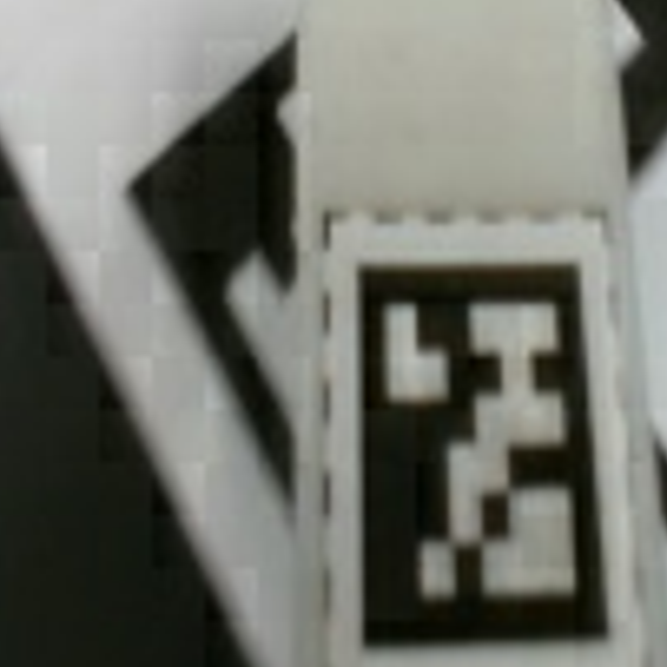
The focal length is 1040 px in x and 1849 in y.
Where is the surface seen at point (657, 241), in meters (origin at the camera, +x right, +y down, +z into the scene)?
(0.051, -0.008, 0.160)

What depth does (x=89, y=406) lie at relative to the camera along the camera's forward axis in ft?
0.49

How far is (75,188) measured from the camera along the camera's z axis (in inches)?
6.34

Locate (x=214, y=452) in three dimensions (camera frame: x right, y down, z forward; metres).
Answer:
(-0.017, 0.009, 0.148)

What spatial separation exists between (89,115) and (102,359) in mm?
25

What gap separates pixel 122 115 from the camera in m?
0.17

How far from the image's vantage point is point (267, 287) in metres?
0.16

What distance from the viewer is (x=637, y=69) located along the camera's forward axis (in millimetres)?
170

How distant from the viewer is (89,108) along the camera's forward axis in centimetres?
16.5

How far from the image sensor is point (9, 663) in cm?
13.9

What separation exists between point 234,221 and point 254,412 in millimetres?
19

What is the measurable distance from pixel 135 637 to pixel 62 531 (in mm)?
13

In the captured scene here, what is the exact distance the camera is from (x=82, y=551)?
0.472 feet

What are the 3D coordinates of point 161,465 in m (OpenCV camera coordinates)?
(-0.024, 0.010, 0.147)

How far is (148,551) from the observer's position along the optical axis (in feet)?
0.47
